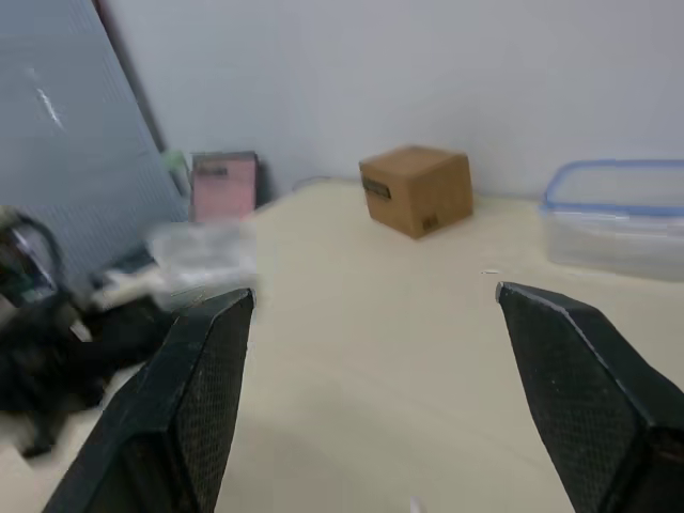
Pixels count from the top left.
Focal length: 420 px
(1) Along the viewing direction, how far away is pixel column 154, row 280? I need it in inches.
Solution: Approximately 8.9 in.
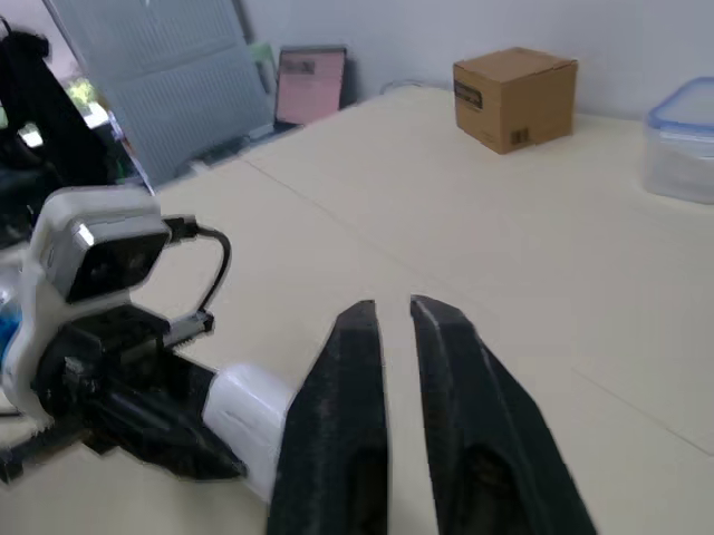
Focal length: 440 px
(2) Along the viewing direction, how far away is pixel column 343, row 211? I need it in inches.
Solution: Approximately 22.0 in.
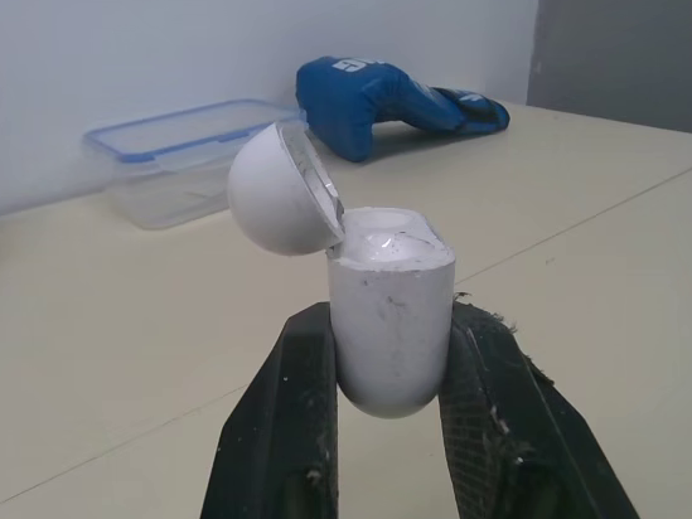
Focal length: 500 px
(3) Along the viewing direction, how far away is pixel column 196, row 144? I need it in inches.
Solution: Approximately 18.6 in.
